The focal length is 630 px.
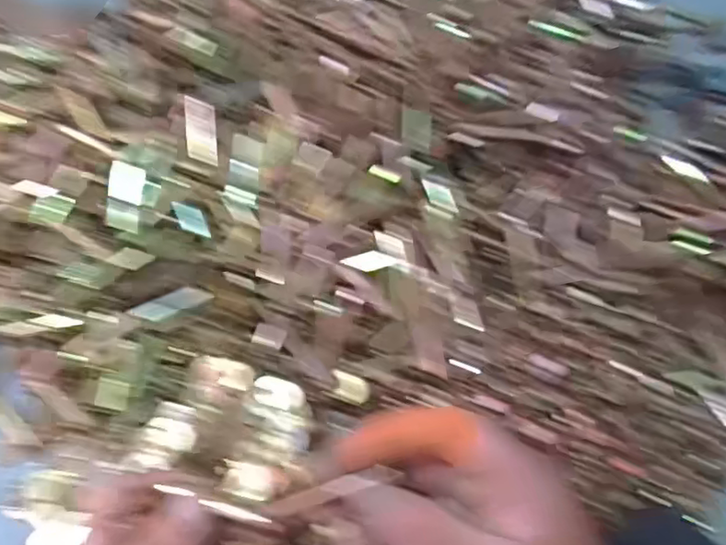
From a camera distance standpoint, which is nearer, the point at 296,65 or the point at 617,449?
the point at 617,449

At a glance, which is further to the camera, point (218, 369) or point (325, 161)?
point (325, 161)

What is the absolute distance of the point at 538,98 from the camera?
49.4 cm

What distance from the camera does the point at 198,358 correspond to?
36.5 centimetres

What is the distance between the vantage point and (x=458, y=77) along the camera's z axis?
1.480 feet

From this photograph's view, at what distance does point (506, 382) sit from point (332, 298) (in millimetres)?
108

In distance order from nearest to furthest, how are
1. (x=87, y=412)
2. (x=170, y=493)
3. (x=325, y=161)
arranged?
(x=170, y=493) < (x=87, y=412) < (x=325, y=161)

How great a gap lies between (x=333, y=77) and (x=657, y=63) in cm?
31.8

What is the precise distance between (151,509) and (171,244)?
7.31 inches

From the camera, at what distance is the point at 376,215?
0.410 m

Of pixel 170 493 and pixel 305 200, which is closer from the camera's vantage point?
pixel 170 493

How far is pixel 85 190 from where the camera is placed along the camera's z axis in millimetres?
382

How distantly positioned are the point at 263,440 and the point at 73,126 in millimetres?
235

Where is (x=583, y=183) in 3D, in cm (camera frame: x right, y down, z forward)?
(14.1, -5.9, 47.1)

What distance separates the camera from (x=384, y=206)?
41.3cm

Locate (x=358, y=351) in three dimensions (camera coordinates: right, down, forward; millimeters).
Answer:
(-5, 48, 385)

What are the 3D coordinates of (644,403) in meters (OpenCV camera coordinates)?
(0.153, 0.075, 0.401)

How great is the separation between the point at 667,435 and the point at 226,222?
0.282 m

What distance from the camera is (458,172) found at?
44.8 cm

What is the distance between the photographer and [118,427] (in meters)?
0.337

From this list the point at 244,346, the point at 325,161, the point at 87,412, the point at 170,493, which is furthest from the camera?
the point at 325,161

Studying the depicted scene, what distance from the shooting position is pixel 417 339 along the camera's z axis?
38.4cm

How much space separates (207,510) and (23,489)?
13.1cm
